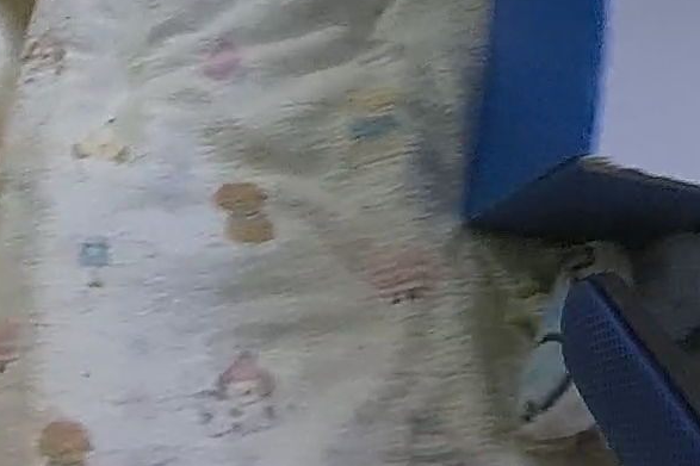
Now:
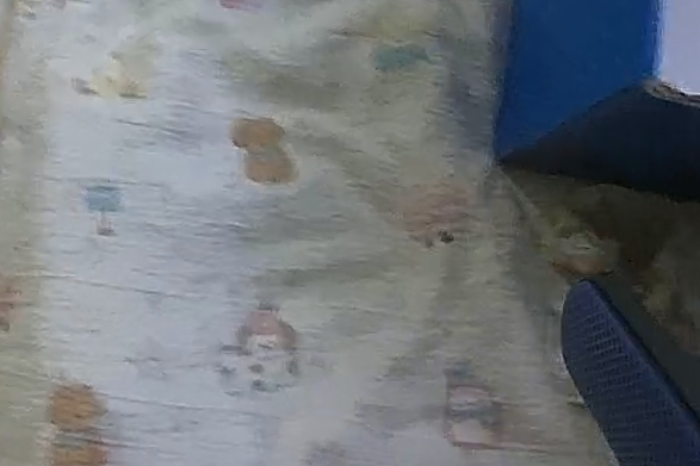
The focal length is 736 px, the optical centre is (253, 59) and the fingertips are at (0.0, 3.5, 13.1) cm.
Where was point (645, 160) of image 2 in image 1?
[595, 226]
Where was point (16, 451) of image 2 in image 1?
out of view
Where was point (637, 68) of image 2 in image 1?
[578, 143]
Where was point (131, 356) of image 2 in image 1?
[118, 399]
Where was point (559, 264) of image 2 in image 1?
[519, 322]
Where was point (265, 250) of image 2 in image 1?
[244, 304]
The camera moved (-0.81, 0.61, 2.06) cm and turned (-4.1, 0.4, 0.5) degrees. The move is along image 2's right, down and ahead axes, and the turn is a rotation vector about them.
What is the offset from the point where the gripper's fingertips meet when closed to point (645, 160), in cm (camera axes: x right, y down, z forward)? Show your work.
In image 1: (595, 226)
Lens distortion: too large to triangulate
Estimated depth ~ 20.5 cm
Right of the camera ~ 12.2 cm
Down from the camera ~ 3.1 cm
From the fingertips = (right, down, depth) - fingertips = (12.2, 3.1, 20.5) - (0.0, 3.5, 13.1) = (12.2, -0.4, 7.4) cm
Between the fingers? no
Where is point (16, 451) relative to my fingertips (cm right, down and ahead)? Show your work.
In image 1: out of view, so can't triangulate
Estimated depth ~ 18.8 cm
Right of the camera ~ -7.0 cm
Down from the camera ~ 11.6 cm
From the fingertips = (right, down, depth) - fingertips = (-7.0, 11.6, 18.8) - (0.0, 3.5, 13.1) = (-7.0, 8.1, 5.7) cm
Between the fingers? no
